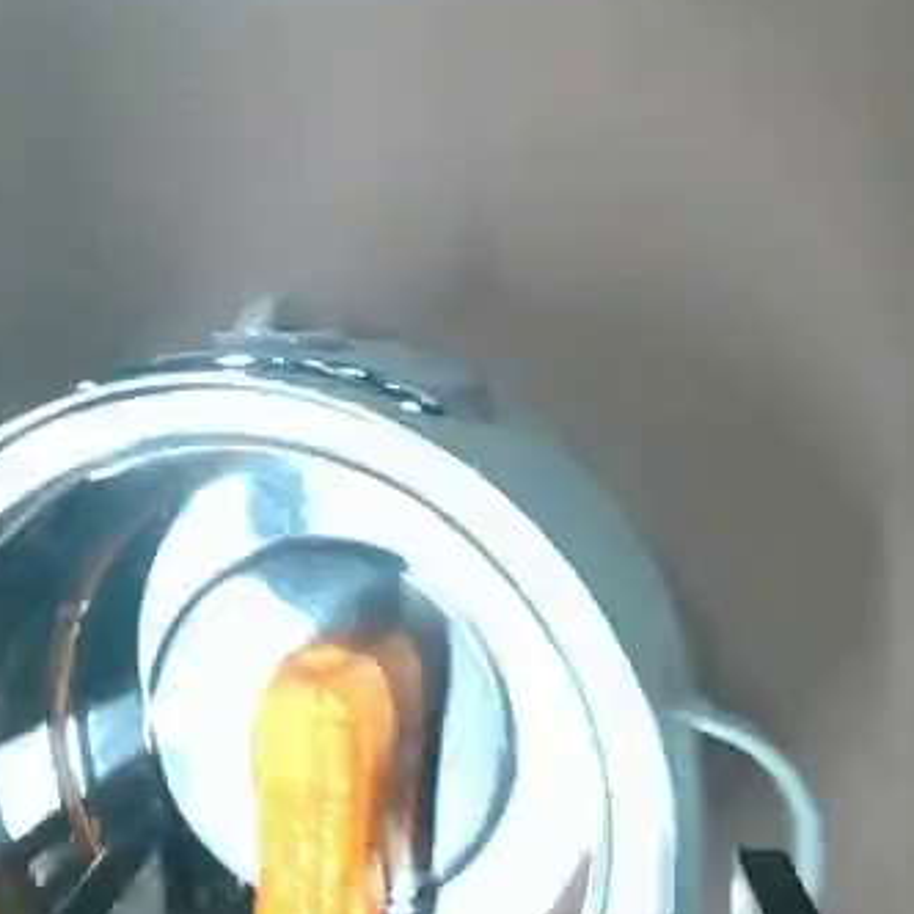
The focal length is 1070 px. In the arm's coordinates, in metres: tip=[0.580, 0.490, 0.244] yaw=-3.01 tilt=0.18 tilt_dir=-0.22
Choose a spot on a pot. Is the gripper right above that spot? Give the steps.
Pot: at (645, 741)
Spot straight below the gripper: (602, 609)
Offset right in the picture: about 0.023 m
Offset up in the picture: about -0.009 m
Picture right, in the arm's axes = (cos(yaw), sin(yaw)) = (cos(-3.01), sin(-3.01)) = (-0.991, -0.131)
Picture up, in the arm's axes = (-sin(yaw), cos(yaw)) = (0.131, -0.991)
Move = offset right * picture right + offset up * picture up = 0.023 * (-0.991, -0.131) + (-0.009) * (0.131, -0.991) = (-0.024, 0.006) m
Goal = tip + move = (0.580, 0.490) + (-0.024, 0.006) = (0.556, 0.496) m
Distance to move = sqrt((-0.024)^2 + 0.006^2) = 0.025 m
Lined up (within 0.02 m)? 0.025 >= 0.02, so no
